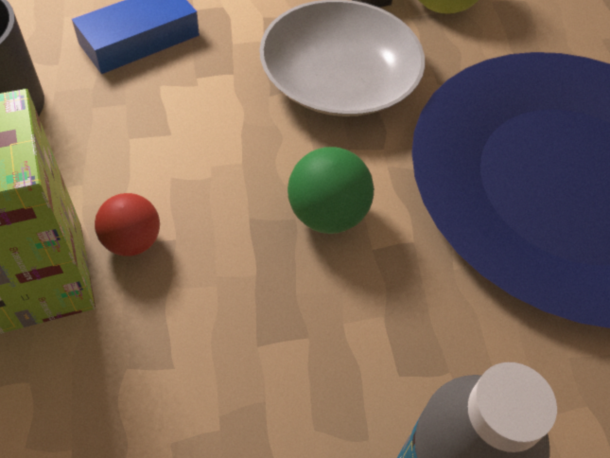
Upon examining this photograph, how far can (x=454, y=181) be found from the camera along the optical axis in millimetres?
479

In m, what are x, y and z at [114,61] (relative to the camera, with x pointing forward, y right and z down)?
(0.533, -0.148, -0.130)

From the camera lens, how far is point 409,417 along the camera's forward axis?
1.297 ft

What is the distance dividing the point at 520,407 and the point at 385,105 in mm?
289

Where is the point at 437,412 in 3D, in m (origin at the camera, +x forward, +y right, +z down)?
(0.285, 0.055, 0.076)

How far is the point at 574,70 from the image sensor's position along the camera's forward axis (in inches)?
21.43

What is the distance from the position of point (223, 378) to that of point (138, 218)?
0.359 ft

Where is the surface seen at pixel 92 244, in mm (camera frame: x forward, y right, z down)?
(450, -138, 10)

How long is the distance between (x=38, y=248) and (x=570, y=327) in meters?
0.320

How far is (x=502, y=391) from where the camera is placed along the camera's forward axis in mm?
254

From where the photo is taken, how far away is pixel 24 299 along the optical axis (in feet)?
1.282

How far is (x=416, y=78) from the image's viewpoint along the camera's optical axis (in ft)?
1.680

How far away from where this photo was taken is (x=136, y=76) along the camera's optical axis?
53.6 centimetres

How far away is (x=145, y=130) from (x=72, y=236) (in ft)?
0.450

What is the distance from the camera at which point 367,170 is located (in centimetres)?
43.6

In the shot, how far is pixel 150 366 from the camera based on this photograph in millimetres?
406
